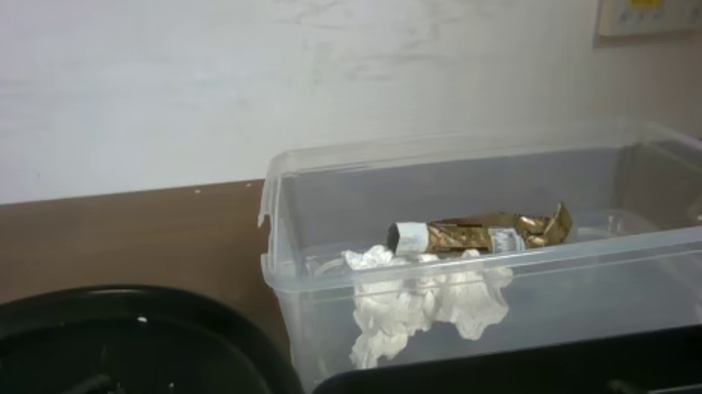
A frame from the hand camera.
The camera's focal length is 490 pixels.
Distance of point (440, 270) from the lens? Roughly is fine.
10 in.
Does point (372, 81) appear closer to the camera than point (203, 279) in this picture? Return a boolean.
False
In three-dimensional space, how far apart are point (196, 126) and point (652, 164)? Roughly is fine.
19 in.
